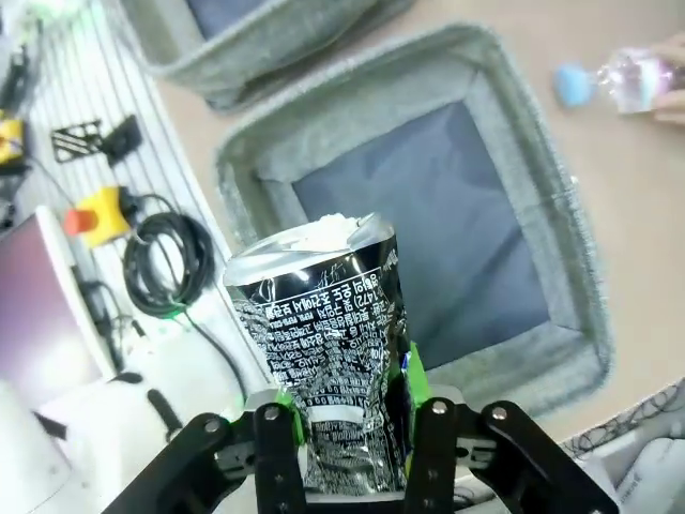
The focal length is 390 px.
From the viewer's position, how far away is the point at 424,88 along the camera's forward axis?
0.284 meters

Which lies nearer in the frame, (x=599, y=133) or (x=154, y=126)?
(x=599, y=133)

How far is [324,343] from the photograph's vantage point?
0.109 m

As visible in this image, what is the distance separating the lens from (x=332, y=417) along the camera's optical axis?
0.379 feet

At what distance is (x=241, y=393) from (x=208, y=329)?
10.5 centimetres

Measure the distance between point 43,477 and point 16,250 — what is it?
1.573 feet

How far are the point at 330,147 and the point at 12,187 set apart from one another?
1.825 feet

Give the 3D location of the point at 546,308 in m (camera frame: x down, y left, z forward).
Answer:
(0.038, -0.175, 0.302)

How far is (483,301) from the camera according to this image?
31.4 cm

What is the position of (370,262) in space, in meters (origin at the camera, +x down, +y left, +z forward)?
(0.000, -0.008, 0.107)

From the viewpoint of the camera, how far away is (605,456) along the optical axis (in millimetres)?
1090

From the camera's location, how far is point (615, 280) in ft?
0.955

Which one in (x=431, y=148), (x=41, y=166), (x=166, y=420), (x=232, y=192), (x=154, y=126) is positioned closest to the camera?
(x=232, y=192)

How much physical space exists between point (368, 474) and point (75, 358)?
0.630 metres

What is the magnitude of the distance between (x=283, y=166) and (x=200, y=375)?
31.3cm

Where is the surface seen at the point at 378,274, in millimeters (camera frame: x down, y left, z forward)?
(3, -10, 109)

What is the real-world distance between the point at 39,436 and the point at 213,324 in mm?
296

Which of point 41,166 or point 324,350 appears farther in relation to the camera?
point 41,166

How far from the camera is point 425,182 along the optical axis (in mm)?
305

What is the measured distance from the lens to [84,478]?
0.887 feet

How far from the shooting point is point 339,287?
0.347 feet

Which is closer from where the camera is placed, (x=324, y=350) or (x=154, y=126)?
(x=324, y=350)

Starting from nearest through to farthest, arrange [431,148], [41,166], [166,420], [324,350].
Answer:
1. [324,350]
2. [431,148]
3. [166,420]
4. [41,166]
